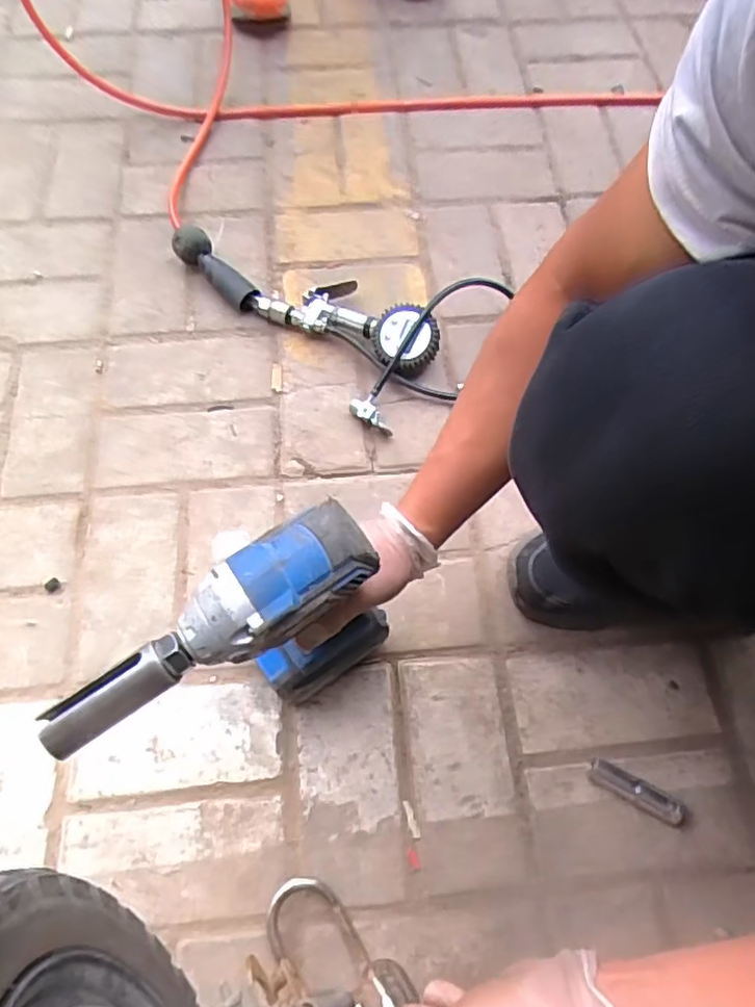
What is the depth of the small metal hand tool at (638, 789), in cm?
54.4
